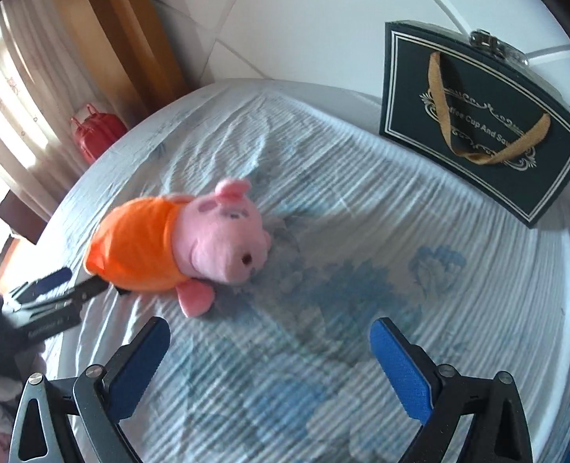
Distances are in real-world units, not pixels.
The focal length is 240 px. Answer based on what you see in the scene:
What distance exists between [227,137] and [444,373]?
1.303ft

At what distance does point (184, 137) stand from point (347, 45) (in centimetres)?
34.6

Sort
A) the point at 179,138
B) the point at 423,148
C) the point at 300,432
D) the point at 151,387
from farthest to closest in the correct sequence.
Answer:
the point at 179,138 → the point at 423,148 → the point at 151,387 → the point at 300,432

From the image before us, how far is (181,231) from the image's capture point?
188 millimetres

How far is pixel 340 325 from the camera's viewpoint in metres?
0.20

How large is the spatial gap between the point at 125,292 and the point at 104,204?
0.678 ft

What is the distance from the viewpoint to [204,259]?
179 mm

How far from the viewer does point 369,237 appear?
24.1 cm

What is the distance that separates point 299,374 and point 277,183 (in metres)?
0.21

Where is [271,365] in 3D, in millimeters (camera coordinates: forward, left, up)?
(187, 10, -115)

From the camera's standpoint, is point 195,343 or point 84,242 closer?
point 195,343

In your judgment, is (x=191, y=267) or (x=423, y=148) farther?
(x=423, y=148)

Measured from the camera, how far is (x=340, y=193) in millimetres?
276

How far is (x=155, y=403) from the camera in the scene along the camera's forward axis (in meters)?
0.17

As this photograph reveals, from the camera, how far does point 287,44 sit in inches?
15.24

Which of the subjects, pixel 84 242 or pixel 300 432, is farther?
pixel 84 242

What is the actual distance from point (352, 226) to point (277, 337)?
134mm

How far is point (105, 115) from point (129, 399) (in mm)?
815

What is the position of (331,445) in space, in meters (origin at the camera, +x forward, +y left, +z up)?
(0.140, -0.043, -0.175)

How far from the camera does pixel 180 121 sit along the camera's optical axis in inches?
17.31

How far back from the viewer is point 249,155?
33.5 centimetres

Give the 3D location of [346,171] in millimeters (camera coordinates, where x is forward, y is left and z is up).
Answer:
(294, -78, 77)

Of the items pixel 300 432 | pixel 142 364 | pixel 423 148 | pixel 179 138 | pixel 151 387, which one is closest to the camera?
pixel 142 364
